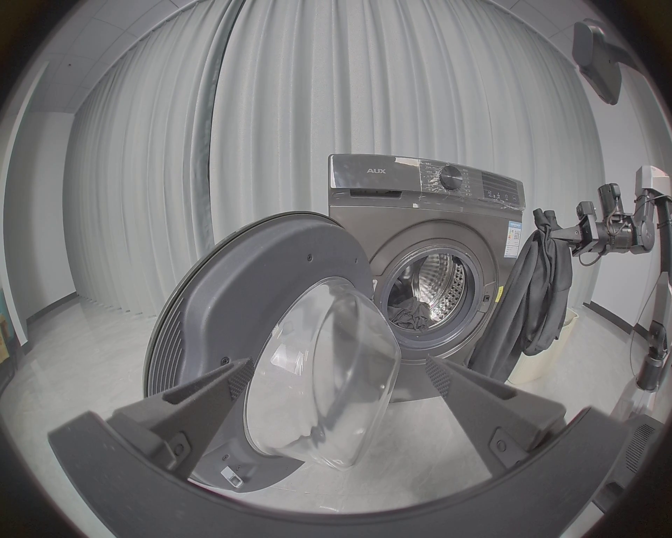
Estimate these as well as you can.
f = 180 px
What is the distance between the camera and the point at (312, 243)? Answer in centimeters. Digits only.
19.9
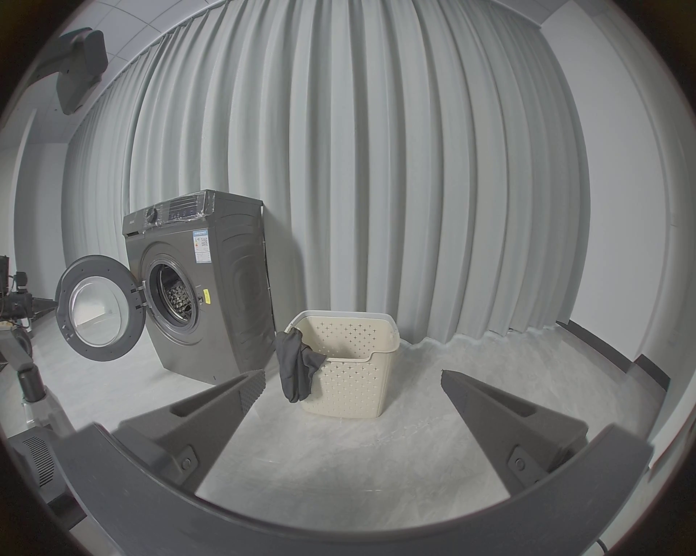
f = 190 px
What is the distance between the camera and the black garment at (296, 365)? Answer in centimeters. Digits only.
50.9
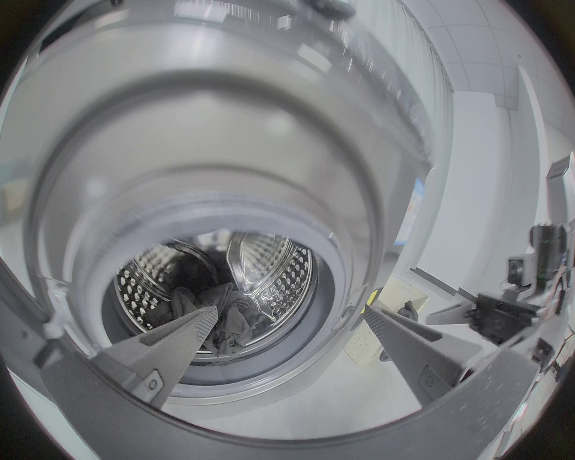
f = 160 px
What is the distance between the camera and the point at (216, 302)? Answer in centimeters. Digits only.
31.8
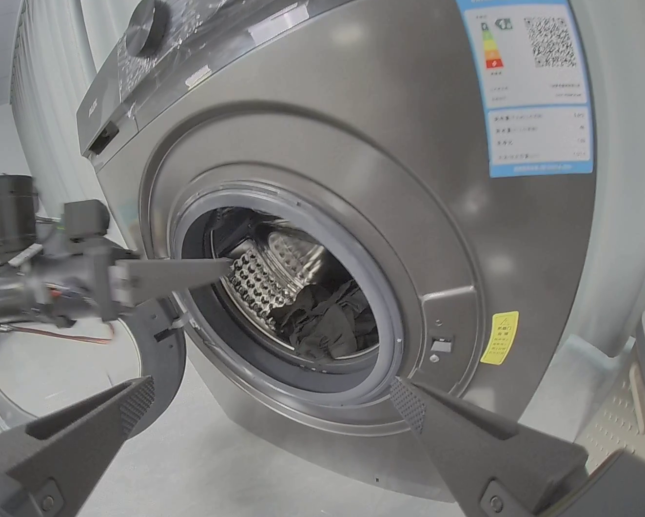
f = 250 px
What is the distance between the camera and the open door at (160, 345)? Answer in centimeters. Digits only.
35.8
